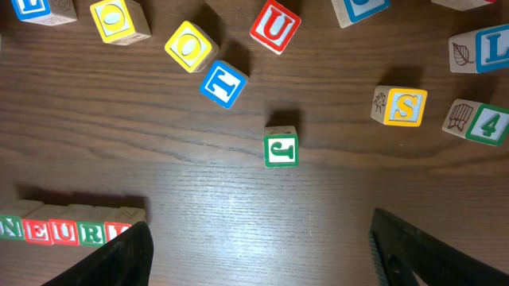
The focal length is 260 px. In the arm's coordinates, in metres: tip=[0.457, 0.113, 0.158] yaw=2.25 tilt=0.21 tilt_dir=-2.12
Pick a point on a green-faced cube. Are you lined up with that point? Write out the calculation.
Green-faced cube: pixel (280, 138)
Going straight down, the gripper lands at: (263, 146)
Gap right in the picture ≈ 0.014 m
Gap up in the picture ≈ 0.006 m
Picture right, in the arm's axes = (cos(yaw), sin(yaw)) = (cos(2.25), sin(2.25)) = (-0.628, 0.778)
Picture up, in the arm's axes = (-sin(yaw), cos(yaw)) = (-0.778, -0.628)
Move = gap right × picture right + gap up × picture up = 0.014 × (-0.628, 0.778) + 0.006 × (-0.778, -0.628) = (-0.013, 0.007) m
Goal = tip + move = (0.457, 0.113) + (-0.013, 0.007) = (0.444, 0.120) m
Distance to move = √((-0.013)² + 0.007²) = 0.015 m
Lined up (within 0.02 m)? 0.015 < 0.02, so yes
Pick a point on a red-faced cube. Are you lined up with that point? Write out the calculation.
Red-faced cube: pixel (276, 24)
Going straight down, the gripper lands at: (263, 146)
Gap right in the picture ≈ 0.009 m
Gap up in the picture ≈ 0.097 m
Picture right, in the arm's axes = (cos(yaw), sin(yaw)) = (cos(2.25), sin(2.25)) = (-0.628, 0.778)
Picture up, in the arm's axes = (-sin(yaw), cos(yaw)) = (-0.778, -0.628)
Move = gap right × picture right + gap up × picture up = 0.009 × (-0.628, 0.778) + 0.097 × (-0.778, -0.628) = (-0.081, -0.054) m
Goal = tip + move = (0.457, 0.113) + (-0.081, -0.054) = (0.376, 0.059) m
Distance to move = √((-0.081)² + (-0.054)²) = 0.097 m
Lined up (within 0.02 m)? 0.097 ≥ 0.02, so no
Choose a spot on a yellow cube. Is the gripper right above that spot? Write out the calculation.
Yellow cube: pixel (117, 14)
Going straight down, the gripper lands at: (263, 146)
Gap right in the picture ≈ -0.117 m
Gap up in the picture ≈ 0.106 m
Picture right, in the arm's axes = (cos(yaw), sin(yaw)) = (cos(2.25), sin(2.25)) = (-0.628, 0.778)
Picture up, in the arm's axes = (-sin(yaw), cos(yaw)) = (-0.778, -0.628)
Move = gap right × picture right + gap up × picture up = -0.117 × (-0.628, 0.778) + 0.106 × (-0.778, -0.628) = (-0.009, -0.158) m
Goal = tip + move = (0.457, 0.113) + (-0.009, -0.158) = (0.448, -0.045) m
Distance to move = √((-0.009)² + (-0.158)²) = 0.158 m
Lined up (within 0.02 m)? 0.158 ≥ 0.02, so no
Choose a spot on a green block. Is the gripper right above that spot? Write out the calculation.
Green block: pixel (488, 129)
Going straight down, the gripper lands at: (263, 146)
Gap right in the picture ≈ 0.182 m
Gap up in the picture ≈ 0.018 m
Picture right, in the arm's axes = (cos(yaw), sin(yaw)) = (cos(2.25), sin(2.25)) = (-0.628, 0.778)
Picture up, in the arm's axes = (-sin(yaw), cos(yaw)) = (-0.778, -0.628)
Move = gap right × picture right + gap up × picture up = 0.182 × (-0.628, 0.778) + 0.018 × (-0.778, -0.628) = (-0.128, 0.130) m
Goal = tip + move = (0.457, 0.113) + (-0.128, 0.130) = (0.329, 0.243) m
Distance to move = √((-0.128)² + 0.130²) = 0.182 m
Lined up (within 0.02 m)? 0.182 ≥ 0.02, so no
